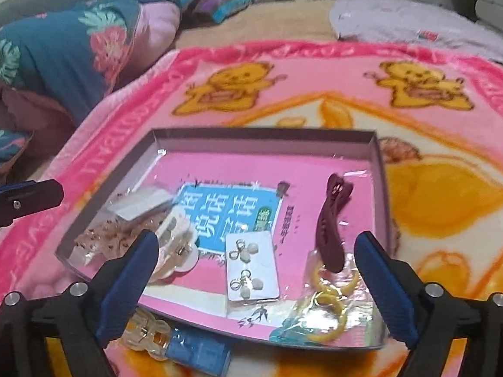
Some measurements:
- Tell me: the clip near (146,336) or the tray near (259,135), which is nearer the camera?
- the clip
- Quick check: width of the earring card near (253,265), in mm?
- 40 millimeters
- What depth would a depth sensor at the camera report for the earring card near (253,265), in mm?
- 207 millimeters
